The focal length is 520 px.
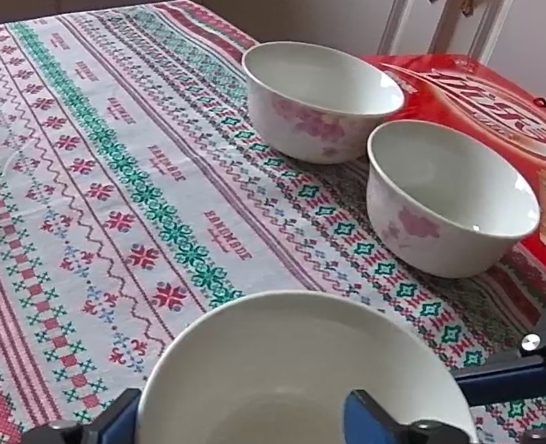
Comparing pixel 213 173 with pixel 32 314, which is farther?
pixel 213 173

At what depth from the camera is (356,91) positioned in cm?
37.6

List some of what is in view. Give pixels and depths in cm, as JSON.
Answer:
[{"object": "patterned tablecloth", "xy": [88, 200], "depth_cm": 27.8}]

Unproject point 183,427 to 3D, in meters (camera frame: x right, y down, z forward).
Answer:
(-0.026, 0.059, 0.141)

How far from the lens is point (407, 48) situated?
841 mm

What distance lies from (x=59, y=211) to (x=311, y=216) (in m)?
0.146

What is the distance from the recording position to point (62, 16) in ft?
1.547

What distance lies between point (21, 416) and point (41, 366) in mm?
25

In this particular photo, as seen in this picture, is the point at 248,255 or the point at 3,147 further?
the point at 3,147

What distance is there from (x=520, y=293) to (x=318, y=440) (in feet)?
0.643

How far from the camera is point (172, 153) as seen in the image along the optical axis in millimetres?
327

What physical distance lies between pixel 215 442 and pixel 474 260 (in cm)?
17.5

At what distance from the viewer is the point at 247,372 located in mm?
164

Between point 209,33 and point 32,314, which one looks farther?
point 209,33

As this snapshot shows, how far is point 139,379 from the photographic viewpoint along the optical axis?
0.672 feet

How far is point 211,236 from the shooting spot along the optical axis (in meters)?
0.278

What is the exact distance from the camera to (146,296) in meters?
0.238

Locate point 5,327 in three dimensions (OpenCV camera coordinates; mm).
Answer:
(-119, 45, 206)
